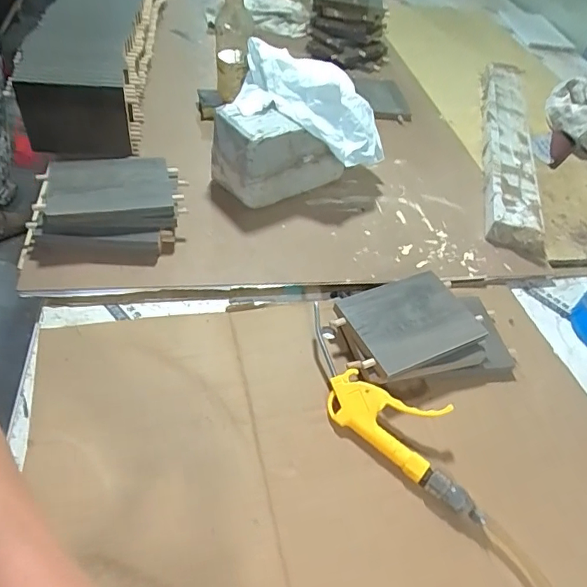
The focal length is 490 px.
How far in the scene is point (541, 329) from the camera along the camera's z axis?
68.4 centimetres

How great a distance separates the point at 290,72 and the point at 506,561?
26.65 inches

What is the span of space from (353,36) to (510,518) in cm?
104.5

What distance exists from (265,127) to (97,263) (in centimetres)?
29.4

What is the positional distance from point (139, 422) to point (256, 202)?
14.68 inches

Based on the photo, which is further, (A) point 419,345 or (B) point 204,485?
(A) point 419,345

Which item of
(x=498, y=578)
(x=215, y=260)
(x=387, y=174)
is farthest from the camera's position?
(x=387, y=174)

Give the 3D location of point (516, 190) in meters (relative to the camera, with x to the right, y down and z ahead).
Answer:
(0.373, -0.173, 0.816)

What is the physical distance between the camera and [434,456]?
1.736 ft

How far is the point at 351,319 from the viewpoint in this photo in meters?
0.59

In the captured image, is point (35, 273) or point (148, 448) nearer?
point (148, 448)

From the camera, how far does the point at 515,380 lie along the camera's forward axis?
24.02 inches

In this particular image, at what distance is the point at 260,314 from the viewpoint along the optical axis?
63.9 centimetres

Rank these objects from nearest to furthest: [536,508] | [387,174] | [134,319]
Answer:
[536,508] < [134,319] < [387,174]

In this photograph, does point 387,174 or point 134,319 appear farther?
point 387,174

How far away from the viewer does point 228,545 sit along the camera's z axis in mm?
445

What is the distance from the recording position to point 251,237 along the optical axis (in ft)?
2.37

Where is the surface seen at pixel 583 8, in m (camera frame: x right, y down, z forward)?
(0.827, -0.813, 1.395)

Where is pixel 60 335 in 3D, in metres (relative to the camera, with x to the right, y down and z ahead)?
(-0.276, 0.049, 0.578)

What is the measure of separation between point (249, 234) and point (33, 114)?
362 millimetres

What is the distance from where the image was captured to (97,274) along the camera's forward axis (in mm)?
639

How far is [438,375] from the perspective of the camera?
589mm

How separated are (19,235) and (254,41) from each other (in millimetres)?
1507
